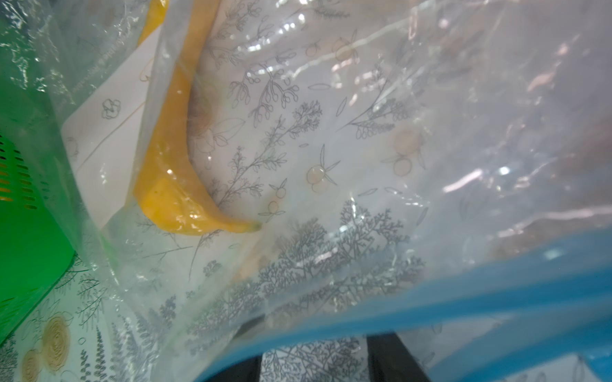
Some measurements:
Camera-wise, pixel [260, 117] or pixel [555, 64], which is closer?
pixel [555, 64]
quick check: pixel [290, 169] or pixel [219, 112] closer to cam?
pixel [290, 169]
Say the depth of pixel [559, 100].
9.0 cm
Of pixel [242, 281] and pixel [414, 336], is the latter farther from the camera? Return a boolean.
false
how far apart pixel [260, 117] and pixel [242, 281]
9.3 cm
How far do you reckon pixel [559, 100] is from pixel [555, 64]?
1.5 cm
